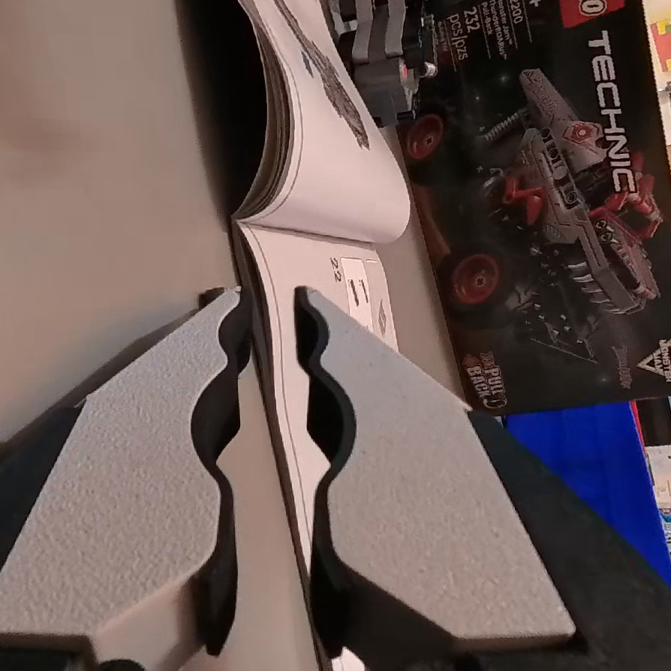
1. what's the real distance the spot at pixel x=467, y=600 to the spot at pixel x=504, y=407
Use a full sentence.
The Euclidean distance from the spot at pixel x=467, y=600 to the spot at pixel x=504, y=407 measures 377 mm.
2. Where along the depth axis is the spot at pixel x=504, y=407, counting from the camera? Use a full sentence.
The spot at pixel x=504, y=407 is at a depth of 431 mm.
3. What's the z-distance of the spot at pixel x=94, y=215 from the camera? Use a full sentence.
The spot at pixel x=94, y=215 lies at roughly 124 mm from the camera.
4. Check whether the spot at pixel x=46, y=78 lies at a greater depth than the spot at pixel x=445, y=187.
No
